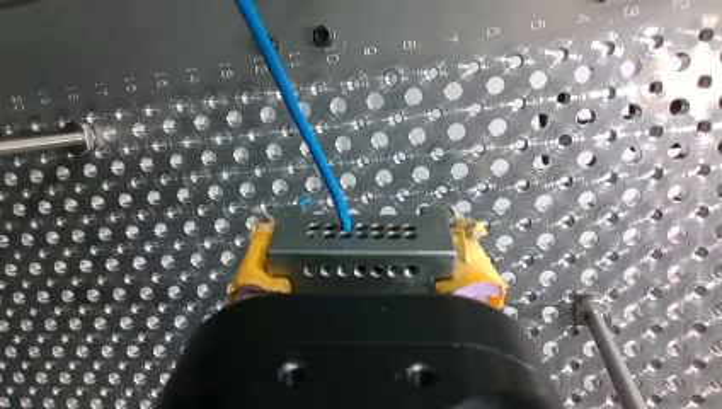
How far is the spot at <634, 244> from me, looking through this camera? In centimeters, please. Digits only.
26.0
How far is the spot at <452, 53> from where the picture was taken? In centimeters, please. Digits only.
25.3
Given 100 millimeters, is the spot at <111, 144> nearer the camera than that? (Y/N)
N.
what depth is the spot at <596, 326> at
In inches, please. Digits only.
9.8
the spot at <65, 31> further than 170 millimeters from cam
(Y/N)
Y.
